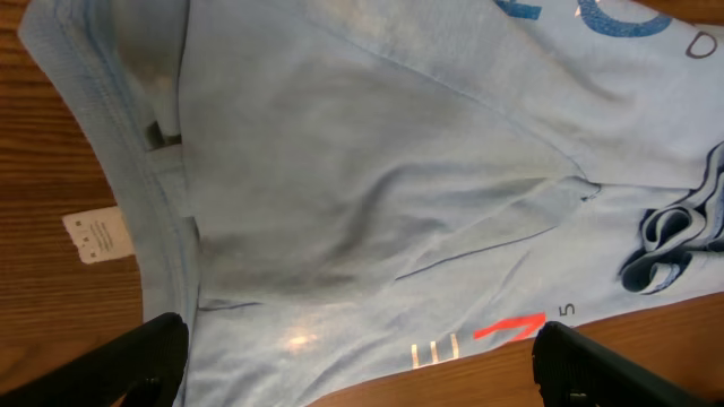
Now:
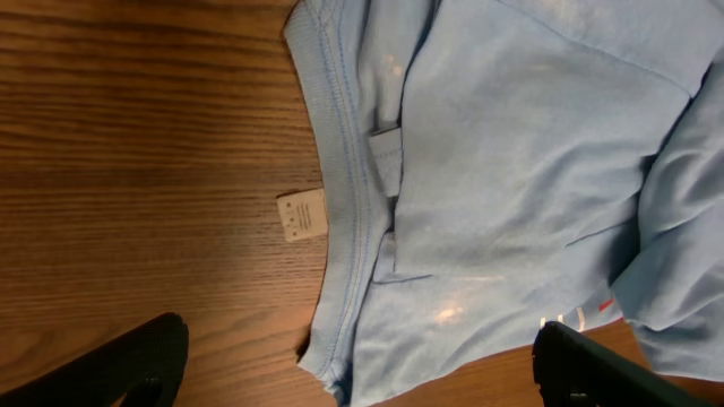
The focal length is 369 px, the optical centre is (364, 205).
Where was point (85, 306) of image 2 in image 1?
[72, 319]
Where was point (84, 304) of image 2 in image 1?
[70, 316]
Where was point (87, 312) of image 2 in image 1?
[74, 324]
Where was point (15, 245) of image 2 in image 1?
out of view
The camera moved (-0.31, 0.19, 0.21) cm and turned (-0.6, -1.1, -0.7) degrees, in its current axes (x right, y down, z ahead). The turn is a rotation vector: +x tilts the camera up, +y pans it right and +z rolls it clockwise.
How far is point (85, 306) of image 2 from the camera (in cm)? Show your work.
Match in image 1: (72, 319)
Lens distortion: small
Without the rotation = (72, 319) rotated by (0.6, 1.1, 0.7) degrees = (83, 310)
Shift in y = 310 - 306 = 4 px, too small to triangulate
Depth ≈ 18.6 cm
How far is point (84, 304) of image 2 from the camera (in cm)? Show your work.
Match in image 1: (70, 316)
Lens distortion: small
Without the rotation = (70, 316) rotated by (0.6, 1.1, 0.7) degrees = (81, 307)
Shift in x = 81 - 84 = -3 px, too small to triangulate
Depth ≈ 18.6 cm
